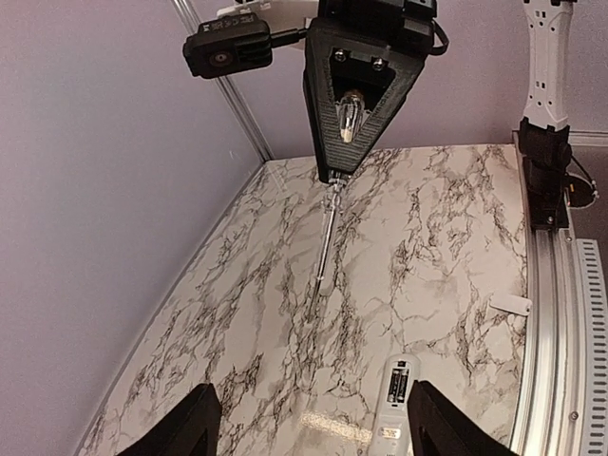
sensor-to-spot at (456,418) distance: 66 millimeters
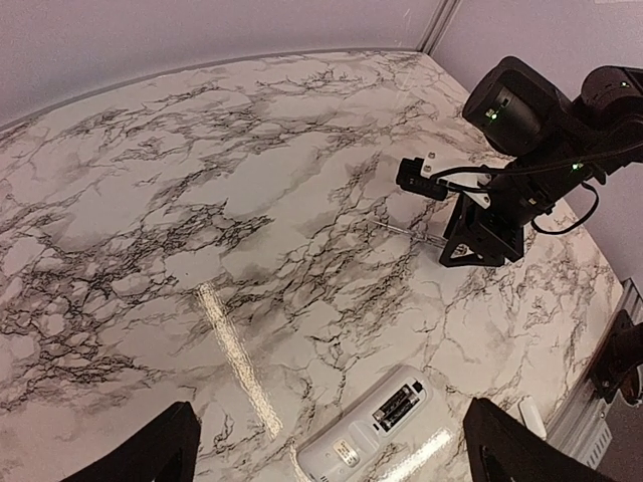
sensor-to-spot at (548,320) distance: 399 millimeters
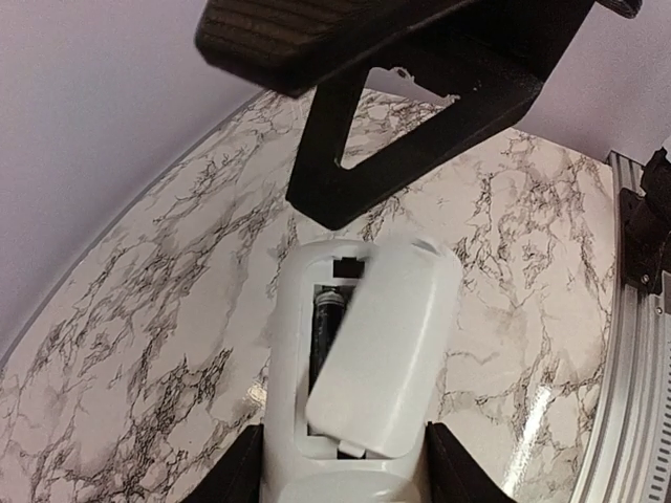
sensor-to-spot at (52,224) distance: 420 millimeters
